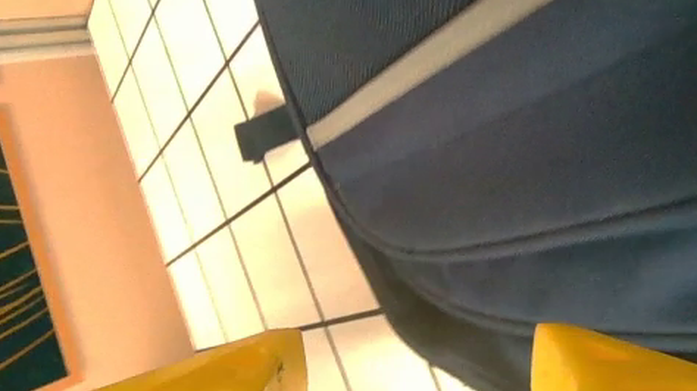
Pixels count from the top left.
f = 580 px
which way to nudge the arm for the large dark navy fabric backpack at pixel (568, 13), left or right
right
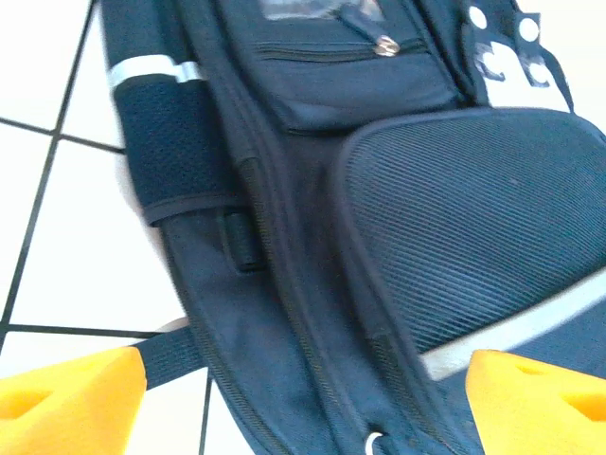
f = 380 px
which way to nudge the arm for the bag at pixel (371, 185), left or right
right
